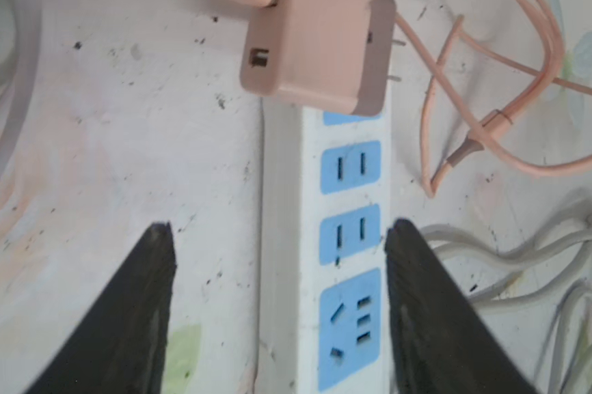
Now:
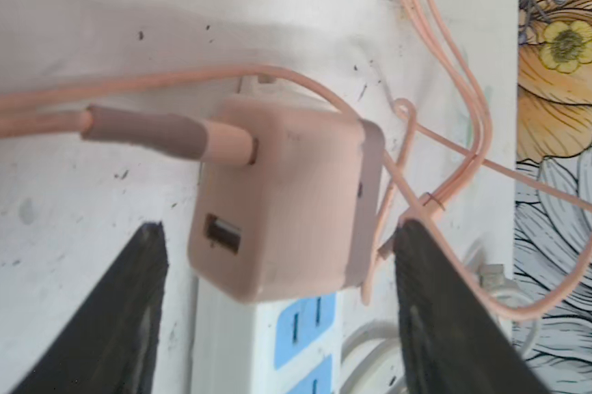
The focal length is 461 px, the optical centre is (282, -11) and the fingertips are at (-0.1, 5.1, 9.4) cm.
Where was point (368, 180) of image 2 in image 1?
[378, 32]
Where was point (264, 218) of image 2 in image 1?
[283, 38]
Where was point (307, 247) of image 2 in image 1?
[321, 67]
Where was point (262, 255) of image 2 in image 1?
[282, 62]
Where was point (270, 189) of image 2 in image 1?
[287, 19]
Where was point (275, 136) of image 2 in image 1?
out of view
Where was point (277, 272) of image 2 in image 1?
[295, 76]
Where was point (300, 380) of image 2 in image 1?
[347, 211]
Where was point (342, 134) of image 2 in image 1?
out of view
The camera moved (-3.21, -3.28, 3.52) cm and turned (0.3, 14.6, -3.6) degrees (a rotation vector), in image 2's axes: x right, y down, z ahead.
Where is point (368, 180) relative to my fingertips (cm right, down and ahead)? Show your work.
In image 1: (378, 32)
Lens distortion: small
Without the rotation = (378, 32) rotated by (-0.3, -14.6, 3.6) degrees = (256, 36)
Disparity in y = 36 - 180 = -144 px
Pixels from centre = 36 - (-11) = 47 px
Depth = (focal length * move down - pixels from centre * move ahead) / disparity = (461 * (-3.28) - 47 * 3.52) / (-144) = (-1512.08 - 165.44) / (-144) = -1677.52 / (-144) = 11.6 cm
Right of the camera ≈ 2.2 cm
Down from the camera ≈ 4.6 cm
Offset = (right, down, depth) - fingertips = (2.2, 4.6, 11.6) - (-0.1, 5.1, 9.4) = (2.3, -0.5, 2.2) cm
Would closing now pinch that exact spot? no
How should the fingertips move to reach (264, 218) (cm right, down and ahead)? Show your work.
In image 1: (283, 38)
Lens distortion: small
Without the rotation = (283, 38) rotated by (-0.3, -14.6, 3.6) degrees = (160, 38)
Disparity in y = 38 - 218 = -180 px
Pixels from centre = 38 - (-11) = 49 px
Depth = (focal length * move down - pixels from centre * move ahead) / disparity = (461 * (-3.28) - 49 * 3.52) / (-180) = (-1512.08 - 172.48) / (-180) = -1684.56 / (-180) = 9.4 cm
Right of the camera ≈ -0.4 cm
Down from the camera ≈ 4.3 cm
Offset = (right, down, depth) - fingertips = (-0.4, 4.3, 9.4) - (-0.1, 5.1, 9.4) = (-0.3, -0.8, 0.0) cm
Would closing now pinch that exact spot? yes
